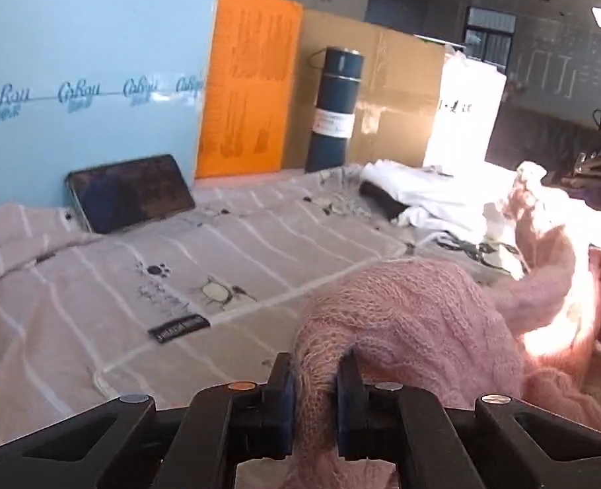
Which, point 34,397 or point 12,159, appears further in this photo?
point 12,159

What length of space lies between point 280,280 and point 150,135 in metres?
0.252

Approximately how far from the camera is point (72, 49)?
1.321 feet

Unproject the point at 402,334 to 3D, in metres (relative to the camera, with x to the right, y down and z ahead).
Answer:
(0.029, 0.026, 0.139)

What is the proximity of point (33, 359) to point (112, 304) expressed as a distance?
8.6cm

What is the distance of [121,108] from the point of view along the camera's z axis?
0.485 meters

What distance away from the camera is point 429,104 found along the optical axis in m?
1.011

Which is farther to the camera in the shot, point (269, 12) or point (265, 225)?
point (269, 12)

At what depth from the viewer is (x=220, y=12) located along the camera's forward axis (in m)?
0.631

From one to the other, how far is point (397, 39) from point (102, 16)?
62.4cm

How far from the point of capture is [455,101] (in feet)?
3.470

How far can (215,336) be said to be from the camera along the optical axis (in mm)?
324

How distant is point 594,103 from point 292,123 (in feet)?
18.687

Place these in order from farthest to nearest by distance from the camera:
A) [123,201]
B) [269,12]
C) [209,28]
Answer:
[269,12] → [209,28] → [123,201]

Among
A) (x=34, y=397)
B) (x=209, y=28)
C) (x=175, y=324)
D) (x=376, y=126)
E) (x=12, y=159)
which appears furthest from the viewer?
(x=376, y=126)

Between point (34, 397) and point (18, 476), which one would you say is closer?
point (18, 476)

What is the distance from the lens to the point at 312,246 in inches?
19.48

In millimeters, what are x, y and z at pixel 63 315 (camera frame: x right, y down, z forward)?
(-160, 48, 305)

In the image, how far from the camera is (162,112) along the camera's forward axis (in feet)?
1.795

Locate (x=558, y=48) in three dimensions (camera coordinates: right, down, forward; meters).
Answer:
(3.127, -2.402, 5.100)

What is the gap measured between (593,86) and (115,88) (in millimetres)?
6073

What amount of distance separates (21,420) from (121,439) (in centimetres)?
18.0

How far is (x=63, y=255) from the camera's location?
1.227 feet
